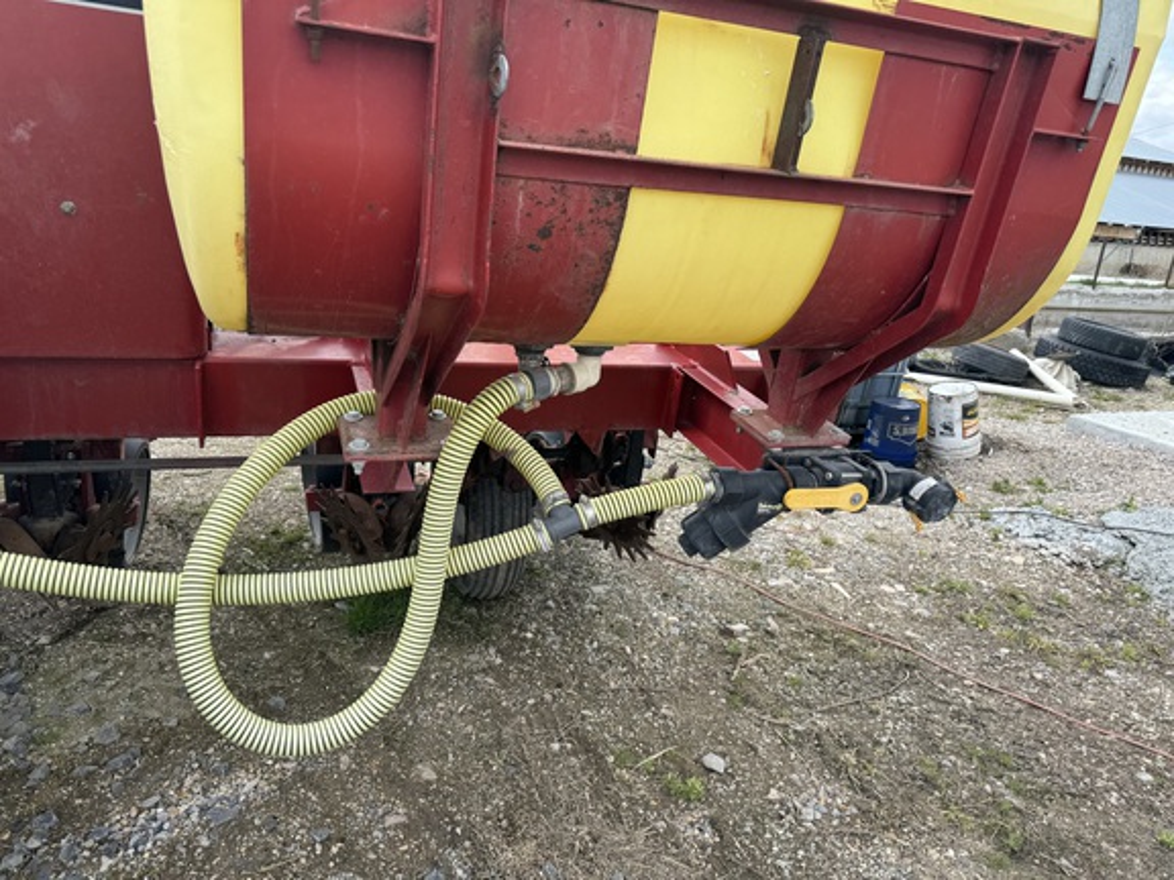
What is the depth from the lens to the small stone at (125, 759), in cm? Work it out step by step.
Edge pixels: (104, 768), (140, 748)
Physical span across the view ≈ 12.0 cm
Span in pixels = √((140 − 104)² + (768 − 748)²) = 41 px
Focal length ≈ 870 px
Depth = focal length × physical span / span in pixels = 870 × 12.0 / 41 = 254.6 cm
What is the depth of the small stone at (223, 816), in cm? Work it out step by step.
Edge pixels: (205, 819), (240, 807)
Physical span across the view ≈ 10.2 cm
Span in pixels = √((240 − 205)² + (819 − 807)²) = 37 px
Depth = focal length × physical span / span in pixels = 870 × 10.2 / 37 = 239.8 cm
